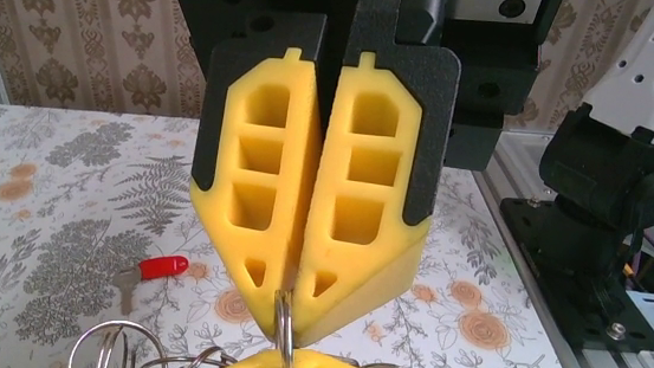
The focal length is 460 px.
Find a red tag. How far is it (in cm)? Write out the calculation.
Pixel: (153, 268)
Opposite edges: (139, 270), (188, 263)
Span in the image = sqrt((188 - 139)^2 + (270 - 263)^2) = 49 px
True span ≈ 4.3 cm
Depth = focal length * true span / span in the image = 460 * 4.3 / 49 = 40.4 cm
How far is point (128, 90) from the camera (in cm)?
72.2
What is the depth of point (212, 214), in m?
0.105
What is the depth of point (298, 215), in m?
0.104
